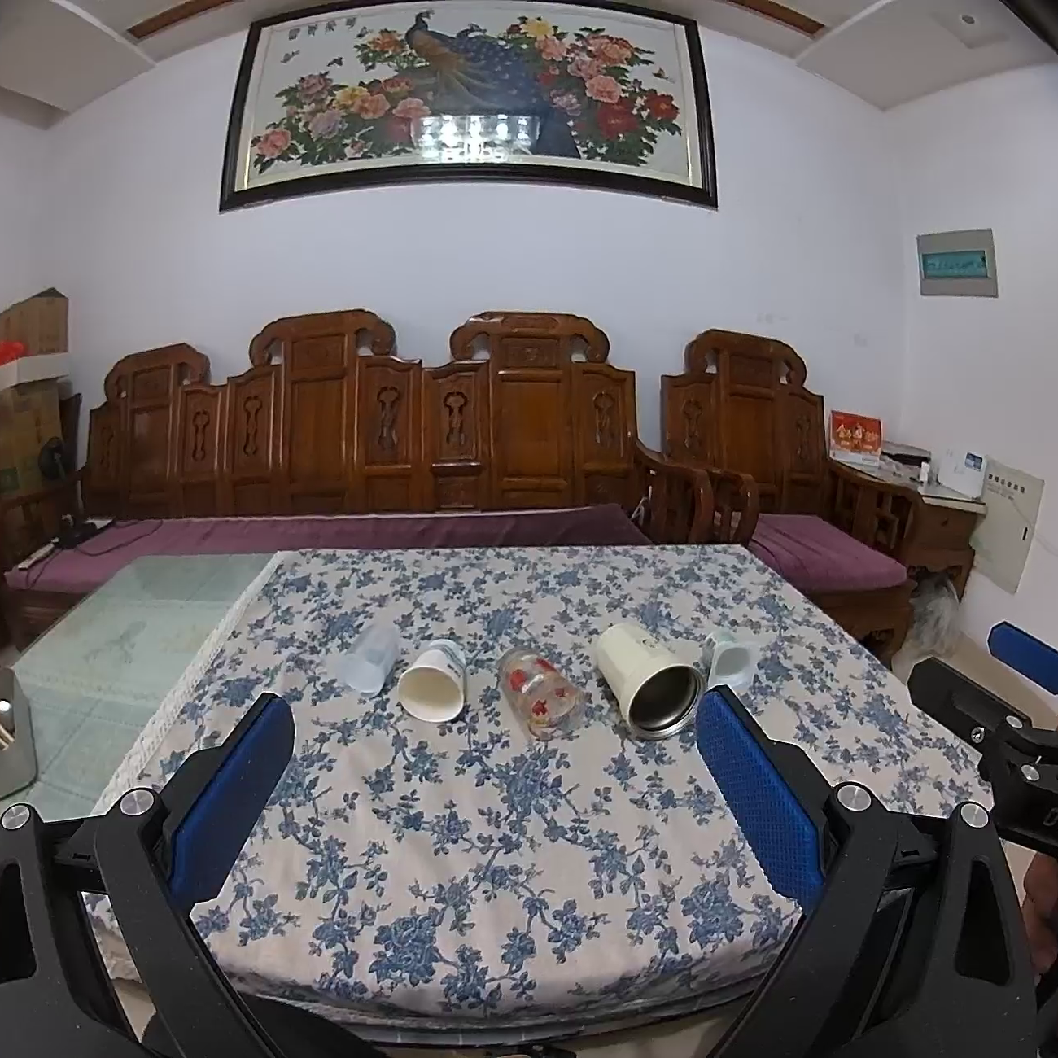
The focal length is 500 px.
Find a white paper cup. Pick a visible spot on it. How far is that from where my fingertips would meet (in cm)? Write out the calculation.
Where the fingertips would meet: pixel (495, 683), depth ≈ 13.1 cm
White paper cup: pixel (433, 691), depth ≈ 51.2 cm
Forward = object depth − fingertip depth = 51.2 − 13.1 = 38.1 cm
Right of the fingertips ≈ -6.7 cm
Down from the fingertips ≈ 11.1 cm
Total distance = √(forward² + right² + down²) = √(38.1² + (-6.7)² + 11.1²) = 40.2 cm
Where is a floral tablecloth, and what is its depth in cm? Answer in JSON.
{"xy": [497, 854], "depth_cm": 36.2}
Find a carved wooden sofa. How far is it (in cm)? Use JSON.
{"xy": [367, 455], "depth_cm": 158.9}
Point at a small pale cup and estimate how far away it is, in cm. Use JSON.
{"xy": [732, 657], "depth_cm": 56.2}
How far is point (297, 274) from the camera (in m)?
1.459
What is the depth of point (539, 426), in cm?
159.9
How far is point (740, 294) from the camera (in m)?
1.511
